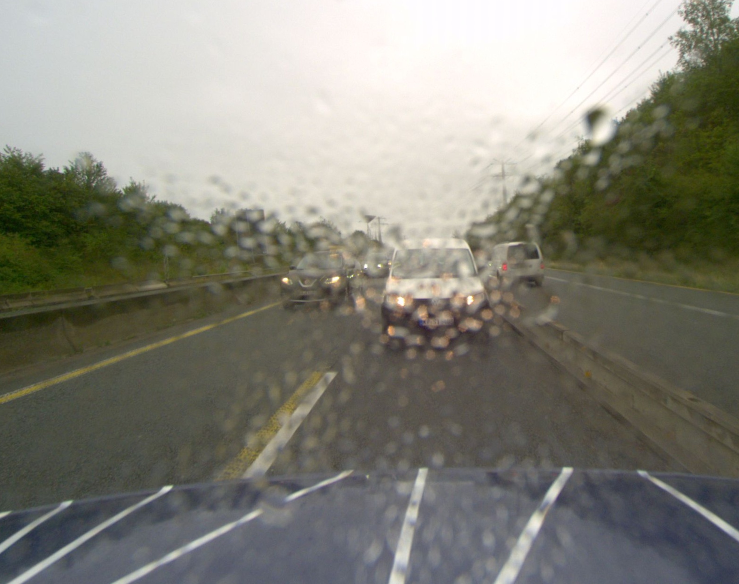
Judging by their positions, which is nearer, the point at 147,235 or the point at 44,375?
the point at 44,375

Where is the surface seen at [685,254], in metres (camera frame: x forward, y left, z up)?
(19.13, -15.70, 1.82)

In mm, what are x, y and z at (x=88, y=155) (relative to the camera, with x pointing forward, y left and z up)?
(45196, 27188, 13678)

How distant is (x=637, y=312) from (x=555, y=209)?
40.2 meters

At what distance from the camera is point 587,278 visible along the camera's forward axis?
64.2 ft

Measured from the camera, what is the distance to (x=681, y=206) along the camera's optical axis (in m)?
19.1

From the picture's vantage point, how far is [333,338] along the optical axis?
343 inches

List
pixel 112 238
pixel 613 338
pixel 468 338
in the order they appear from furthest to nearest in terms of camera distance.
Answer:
pixel 112 238
pixel 613 338
pixel 468 338

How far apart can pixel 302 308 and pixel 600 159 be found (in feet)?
126

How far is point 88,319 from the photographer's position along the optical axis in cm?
862

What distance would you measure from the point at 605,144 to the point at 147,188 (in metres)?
51.5

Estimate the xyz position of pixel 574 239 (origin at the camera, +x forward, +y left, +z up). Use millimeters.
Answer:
(34521, -17828, 4451)

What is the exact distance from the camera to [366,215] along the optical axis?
55268 mm

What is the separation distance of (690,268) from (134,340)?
21176 mm

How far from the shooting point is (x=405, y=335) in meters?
6.42

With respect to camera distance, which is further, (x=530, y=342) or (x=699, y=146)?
(x=699, y=146)

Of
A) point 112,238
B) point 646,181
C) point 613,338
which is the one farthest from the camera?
point 112,238

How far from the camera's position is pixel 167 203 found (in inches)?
2592

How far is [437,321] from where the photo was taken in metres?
6.39

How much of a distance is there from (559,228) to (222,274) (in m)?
37.9

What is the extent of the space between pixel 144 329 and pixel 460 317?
7.04m

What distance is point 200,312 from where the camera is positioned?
1224 cm

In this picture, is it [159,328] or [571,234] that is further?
[571,234]
